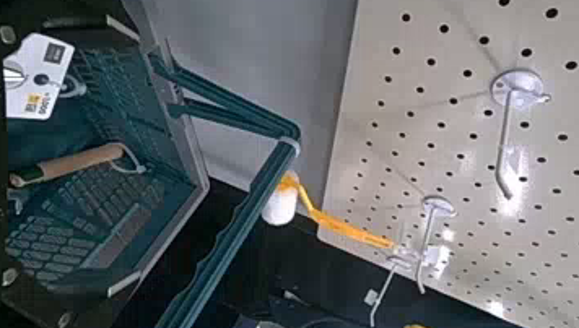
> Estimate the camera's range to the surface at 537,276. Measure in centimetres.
40.8 cm
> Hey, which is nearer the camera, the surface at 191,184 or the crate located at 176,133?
the crate located at 176,133
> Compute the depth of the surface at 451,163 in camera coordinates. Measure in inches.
13.4 in
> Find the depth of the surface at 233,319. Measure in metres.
1.462 m
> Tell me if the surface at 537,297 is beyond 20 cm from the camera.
yes
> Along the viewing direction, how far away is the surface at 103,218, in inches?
14.6 in
